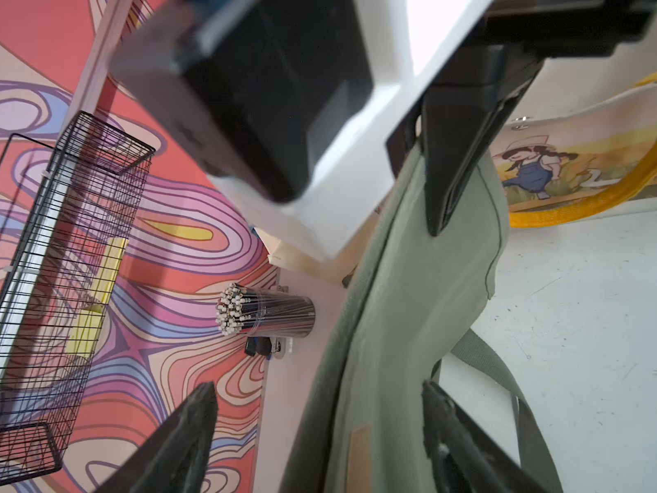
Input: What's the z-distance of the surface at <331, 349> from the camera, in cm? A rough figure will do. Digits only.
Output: 9
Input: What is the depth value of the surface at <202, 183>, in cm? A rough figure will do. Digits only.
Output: 61
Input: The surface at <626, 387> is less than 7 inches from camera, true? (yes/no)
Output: No.
